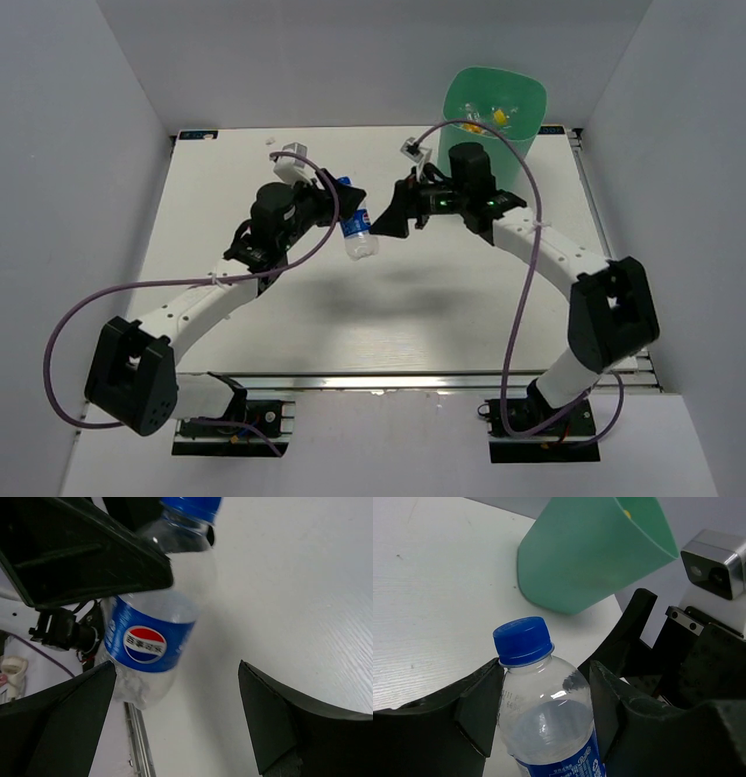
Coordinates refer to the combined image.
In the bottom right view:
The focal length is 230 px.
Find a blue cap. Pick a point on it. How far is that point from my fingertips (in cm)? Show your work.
Where the fingertips would meet: pixel (546, 664), depth ≈ 14.9 cm
Blue cap: pixel (523, 640), depth ≈ 12.1 cm
Ahead = object depth − fingertip depth = 12.1 − 14.9 = -2.8 cm
Right of the fingertips ≈ -1.1 cm
Down from the fingertips ≈ -1.6 cm
Straight-line distance = √(ahead² + right² + down²) = √((-2.8)² + (-1.1)² + (-1.6)²) = 3.4 cm
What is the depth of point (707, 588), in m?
0.179
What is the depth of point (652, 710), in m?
0.068
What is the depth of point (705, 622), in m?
0.186
